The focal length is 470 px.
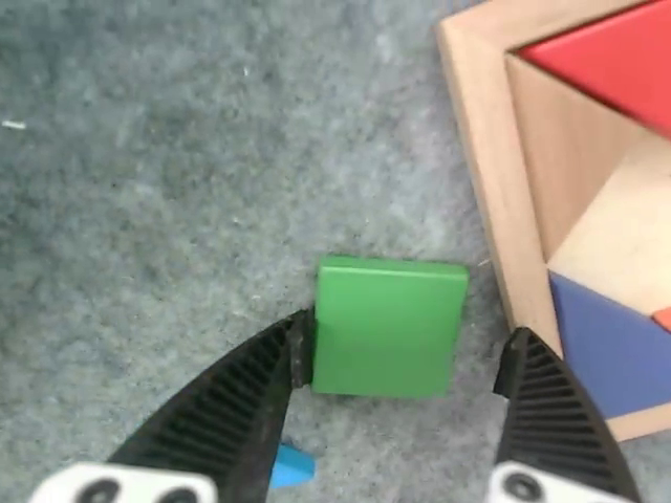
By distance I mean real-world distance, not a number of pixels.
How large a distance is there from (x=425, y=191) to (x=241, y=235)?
0.152ft

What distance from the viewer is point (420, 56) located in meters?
0.105

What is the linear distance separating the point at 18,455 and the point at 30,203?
0.078 metres

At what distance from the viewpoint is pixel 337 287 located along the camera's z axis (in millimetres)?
119

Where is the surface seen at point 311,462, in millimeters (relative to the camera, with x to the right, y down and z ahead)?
(-6, 64, 141)

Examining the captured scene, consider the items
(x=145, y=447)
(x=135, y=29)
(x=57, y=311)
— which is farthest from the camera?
(x=57, y=311)

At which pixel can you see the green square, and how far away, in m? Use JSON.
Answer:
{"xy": [388, 331], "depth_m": 0.124}

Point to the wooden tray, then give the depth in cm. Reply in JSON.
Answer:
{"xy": [488, 147], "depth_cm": 10.7}

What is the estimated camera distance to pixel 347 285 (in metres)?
0.119

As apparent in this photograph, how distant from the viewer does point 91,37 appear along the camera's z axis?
0.335 feet

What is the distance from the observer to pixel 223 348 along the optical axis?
0.424 feet

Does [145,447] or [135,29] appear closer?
[145,447]

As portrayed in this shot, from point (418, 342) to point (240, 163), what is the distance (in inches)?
2.53

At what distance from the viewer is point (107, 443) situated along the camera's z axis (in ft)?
0.457

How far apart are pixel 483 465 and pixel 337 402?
0.051 metres

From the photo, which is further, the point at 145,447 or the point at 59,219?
the point at 59,219

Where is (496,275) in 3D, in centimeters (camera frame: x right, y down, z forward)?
(4.3, 0.8, 12.4)

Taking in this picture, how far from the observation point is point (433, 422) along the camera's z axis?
0.140m

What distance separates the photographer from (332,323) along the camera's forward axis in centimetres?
12.3
